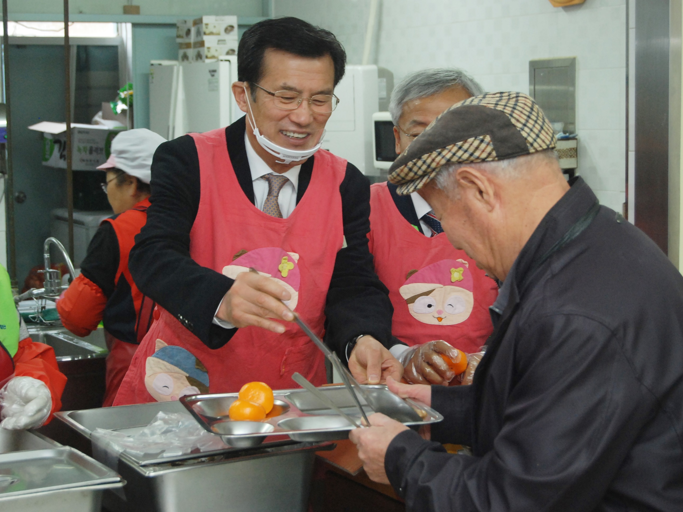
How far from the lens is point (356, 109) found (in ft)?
16.2

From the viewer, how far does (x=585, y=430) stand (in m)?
1.01

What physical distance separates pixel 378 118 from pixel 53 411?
3.31 meters

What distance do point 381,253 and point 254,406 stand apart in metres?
0.88

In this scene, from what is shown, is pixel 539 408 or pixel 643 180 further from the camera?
pixel 643 180

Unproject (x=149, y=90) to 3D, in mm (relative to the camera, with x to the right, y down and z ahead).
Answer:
(-1531, -1320, 5808)

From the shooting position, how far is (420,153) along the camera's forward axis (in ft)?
3.97

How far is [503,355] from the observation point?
1173 mm

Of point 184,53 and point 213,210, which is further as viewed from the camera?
point 184,53

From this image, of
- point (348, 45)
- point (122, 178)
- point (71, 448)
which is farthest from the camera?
point (348, 45)

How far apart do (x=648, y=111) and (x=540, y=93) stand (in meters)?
1.07

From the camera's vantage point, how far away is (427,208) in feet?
7.16

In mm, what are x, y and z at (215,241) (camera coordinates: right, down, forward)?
(-333, -37, 1921)

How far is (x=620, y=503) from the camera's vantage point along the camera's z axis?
108 centimetres

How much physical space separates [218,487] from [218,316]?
423mm

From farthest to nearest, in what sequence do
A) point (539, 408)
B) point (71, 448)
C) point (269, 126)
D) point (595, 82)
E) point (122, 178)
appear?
point (595, 82) → point (122, 178) → point (269, 126) → point (71, 448) → point (539, 408)

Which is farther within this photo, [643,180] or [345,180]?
[643,180]

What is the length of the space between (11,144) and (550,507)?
178 inches

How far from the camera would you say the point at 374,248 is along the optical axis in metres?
2.23

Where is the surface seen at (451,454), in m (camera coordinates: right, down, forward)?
(0.18, 0.33, 1.23)

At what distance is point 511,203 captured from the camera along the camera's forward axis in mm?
1184

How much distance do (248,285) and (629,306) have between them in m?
0.78

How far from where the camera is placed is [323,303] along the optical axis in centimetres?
205
